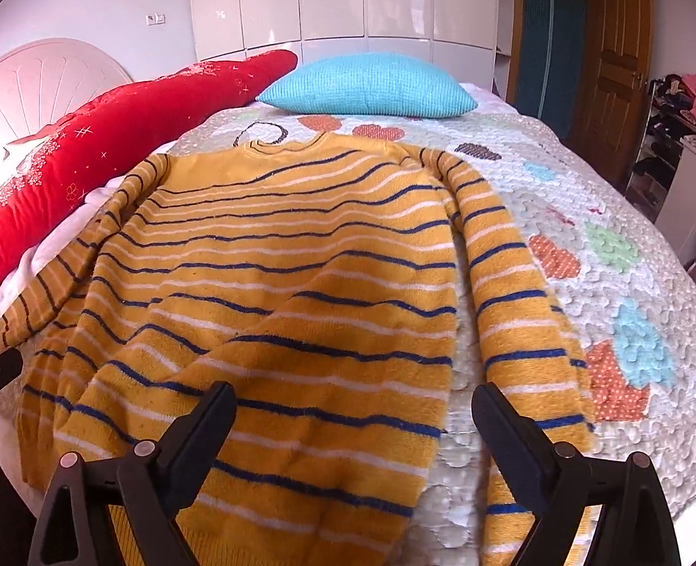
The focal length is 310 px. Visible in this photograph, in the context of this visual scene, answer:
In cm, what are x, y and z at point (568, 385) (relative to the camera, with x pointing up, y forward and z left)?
(-5.3, 12.6, -11.8)

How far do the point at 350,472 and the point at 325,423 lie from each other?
28 millimetres

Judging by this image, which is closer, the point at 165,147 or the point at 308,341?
the point at 308,341

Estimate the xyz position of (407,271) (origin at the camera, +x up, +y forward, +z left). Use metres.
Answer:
(0.008, 0.220, -0.043)

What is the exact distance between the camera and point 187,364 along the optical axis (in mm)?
169

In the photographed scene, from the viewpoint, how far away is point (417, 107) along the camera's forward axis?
52.4 cm

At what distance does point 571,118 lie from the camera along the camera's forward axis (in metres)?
2.181

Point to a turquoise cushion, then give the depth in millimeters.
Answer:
[370,84], 504 millimeters

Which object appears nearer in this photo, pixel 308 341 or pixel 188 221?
pixel 308 341

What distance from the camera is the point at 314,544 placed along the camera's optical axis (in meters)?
0.097

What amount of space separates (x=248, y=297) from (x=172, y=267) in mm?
101

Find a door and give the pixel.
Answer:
[615,52]

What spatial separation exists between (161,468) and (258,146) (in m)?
0.483

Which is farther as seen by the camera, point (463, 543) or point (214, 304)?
point (214, 304)

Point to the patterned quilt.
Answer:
[634, 276]

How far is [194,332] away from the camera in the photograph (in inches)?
7.42

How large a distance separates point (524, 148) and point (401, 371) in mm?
484

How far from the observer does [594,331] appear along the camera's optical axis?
0.177 metres

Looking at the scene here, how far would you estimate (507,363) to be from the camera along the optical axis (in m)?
0.147

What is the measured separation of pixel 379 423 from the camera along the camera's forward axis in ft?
0.441
